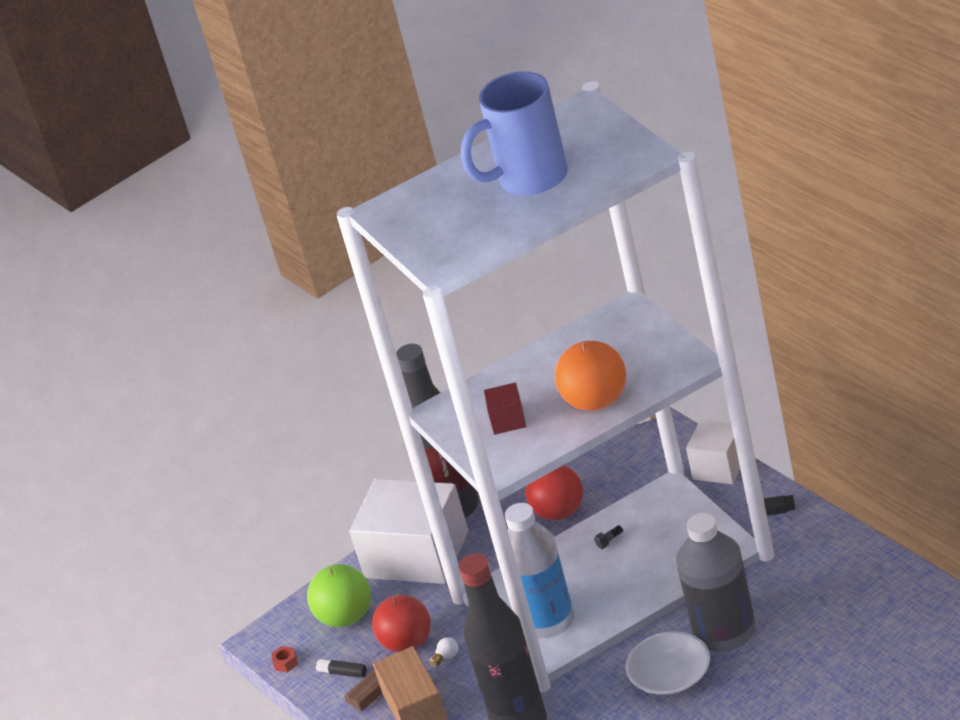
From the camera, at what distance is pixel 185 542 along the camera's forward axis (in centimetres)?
450.9

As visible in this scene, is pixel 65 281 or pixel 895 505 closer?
pixel 895 505

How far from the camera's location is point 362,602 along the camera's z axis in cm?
310.4

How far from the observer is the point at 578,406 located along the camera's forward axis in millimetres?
2875

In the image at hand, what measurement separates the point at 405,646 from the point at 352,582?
0.10 m

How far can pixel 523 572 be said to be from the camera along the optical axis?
2.98 metres

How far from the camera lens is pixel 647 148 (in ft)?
9.10

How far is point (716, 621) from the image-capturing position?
2.95 meters

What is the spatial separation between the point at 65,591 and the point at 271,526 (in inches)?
13.50

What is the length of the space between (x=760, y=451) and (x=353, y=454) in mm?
676

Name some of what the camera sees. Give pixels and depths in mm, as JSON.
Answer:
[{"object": "box", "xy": [404, 532], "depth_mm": 3121}, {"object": "cube", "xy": [713, 453], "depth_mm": 3159}]

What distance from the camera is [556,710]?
9.729 feet

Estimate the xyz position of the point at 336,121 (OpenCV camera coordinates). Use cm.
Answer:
(-24.5, -40.7, 480.3)

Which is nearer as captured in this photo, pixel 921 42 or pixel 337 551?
pixel 921 42

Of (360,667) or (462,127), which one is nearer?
(360,667)

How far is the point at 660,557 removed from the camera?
309.5 centimetres

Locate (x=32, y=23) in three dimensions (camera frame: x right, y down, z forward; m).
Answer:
(-0.811, -0.610, 5.095)

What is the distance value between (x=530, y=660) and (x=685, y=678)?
173 millimetres
